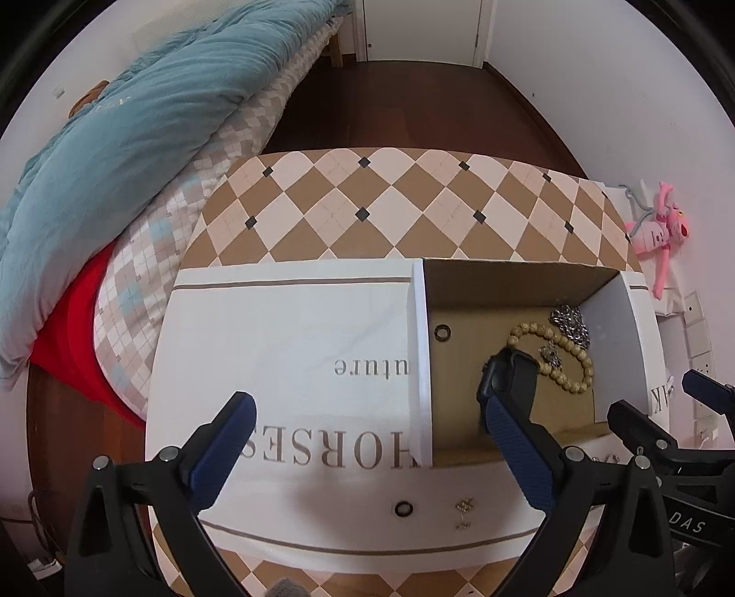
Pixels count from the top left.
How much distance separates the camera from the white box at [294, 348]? 0.22 meters
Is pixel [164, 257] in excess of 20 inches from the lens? no
